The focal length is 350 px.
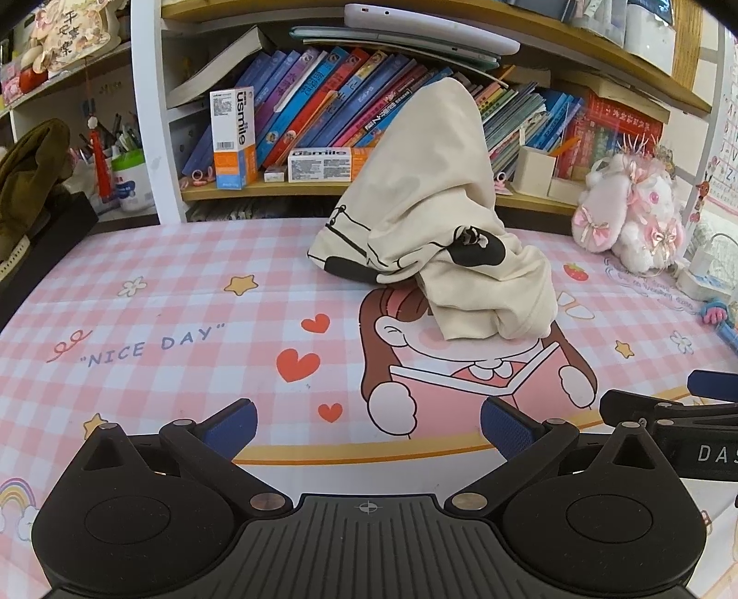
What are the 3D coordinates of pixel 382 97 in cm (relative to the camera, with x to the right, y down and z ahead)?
(1.7, -32.5, 42.7)

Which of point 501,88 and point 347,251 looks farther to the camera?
point 501,88

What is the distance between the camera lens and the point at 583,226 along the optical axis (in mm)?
437

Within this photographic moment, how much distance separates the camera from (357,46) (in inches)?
14.60

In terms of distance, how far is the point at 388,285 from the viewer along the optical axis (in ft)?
1.138

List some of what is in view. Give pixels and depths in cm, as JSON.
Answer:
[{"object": "tabletop", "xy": [152, 314], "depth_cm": 30.0}]

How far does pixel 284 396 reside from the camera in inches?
9.57

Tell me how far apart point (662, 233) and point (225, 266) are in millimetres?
616

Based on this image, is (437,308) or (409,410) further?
(437,308)

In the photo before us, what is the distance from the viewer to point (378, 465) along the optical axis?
0.679 feet

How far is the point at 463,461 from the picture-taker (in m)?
0.209

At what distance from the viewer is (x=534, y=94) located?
423mm

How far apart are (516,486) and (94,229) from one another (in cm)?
68.4

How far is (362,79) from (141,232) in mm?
397

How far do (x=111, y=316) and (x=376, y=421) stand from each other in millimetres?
293

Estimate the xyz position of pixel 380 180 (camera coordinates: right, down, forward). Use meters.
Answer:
(0.010, -0.137, 0.315)

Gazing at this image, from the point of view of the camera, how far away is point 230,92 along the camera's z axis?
0.344 meters
